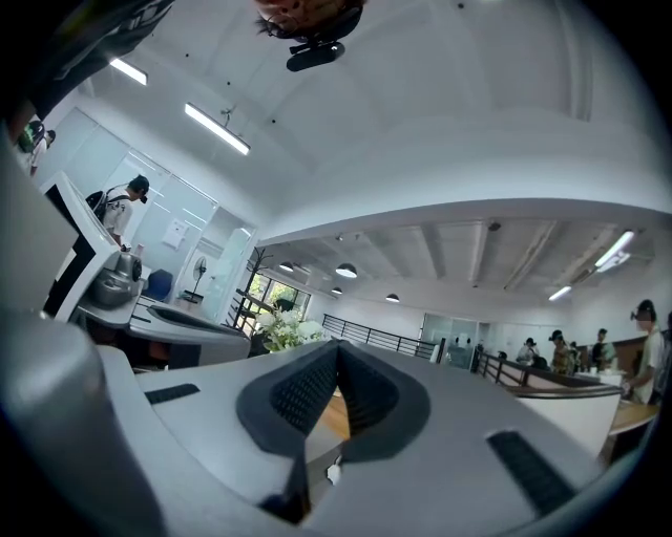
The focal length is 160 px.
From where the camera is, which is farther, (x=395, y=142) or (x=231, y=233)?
(x=231, y=233)

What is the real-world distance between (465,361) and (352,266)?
6.225m

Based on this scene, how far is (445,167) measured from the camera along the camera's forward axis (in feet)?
3.741

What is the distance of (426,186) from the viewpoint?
119.4 cm

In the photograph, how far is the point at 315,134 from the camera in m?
2.254

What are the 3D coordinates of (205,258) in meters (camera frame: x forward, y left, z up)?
(4.092, 4.120, 0.205)

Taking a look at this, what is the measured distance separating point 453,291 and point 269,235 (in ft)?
21.604

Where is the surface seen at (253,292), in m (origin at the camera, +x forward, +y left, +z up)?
(6.134, 3.510, -1.140)

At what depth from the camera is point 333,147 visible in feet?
7.937

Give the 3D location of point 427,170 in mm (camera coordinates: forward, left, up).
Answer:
(1260, -873, 912)

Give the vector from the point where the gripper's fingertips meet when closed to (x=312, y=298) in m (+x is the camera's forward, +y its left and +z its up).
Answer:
(7.981, 1.283, -1.696)

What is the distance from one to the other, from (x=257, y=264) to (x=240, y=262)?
3.837 ft

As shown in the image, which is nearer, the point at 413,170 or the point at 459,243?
the point at 413,170

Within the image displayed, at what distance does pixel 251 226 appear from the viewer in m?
3.199

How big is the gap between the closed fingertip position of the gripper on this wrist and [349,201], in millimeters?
1887

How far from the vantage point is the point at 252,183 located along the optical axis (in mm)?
3090

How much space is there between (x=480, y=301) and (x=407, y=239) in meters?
4.074

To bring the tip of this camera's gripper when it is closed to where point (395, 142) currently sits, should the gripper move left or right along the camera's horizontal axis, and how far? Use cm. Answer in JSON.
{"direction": "right", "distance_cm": 79.8}

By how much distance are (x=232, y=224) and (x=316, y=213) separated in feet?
8.279

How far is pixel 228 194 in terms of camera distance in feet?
9.017

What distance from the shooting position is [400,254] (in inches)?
196.83

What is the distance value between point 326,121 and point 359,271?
5.803m

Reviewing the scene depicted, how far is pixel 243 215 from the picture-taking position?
9.800ft

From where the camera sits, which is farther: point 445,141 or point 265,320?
point 445,141

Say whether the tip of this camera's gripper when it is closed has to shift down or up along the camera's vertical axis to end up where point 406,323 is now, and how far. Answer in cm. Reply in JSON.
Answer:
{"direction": "down", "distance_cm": 237.0}

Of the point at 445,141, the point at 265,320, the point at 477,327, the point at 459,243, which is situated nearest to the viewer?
the point at 265,320

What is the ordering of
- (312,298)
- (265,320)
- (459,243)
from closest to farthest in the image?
1. (265,320)
2. (459,243)
3. (312,298)
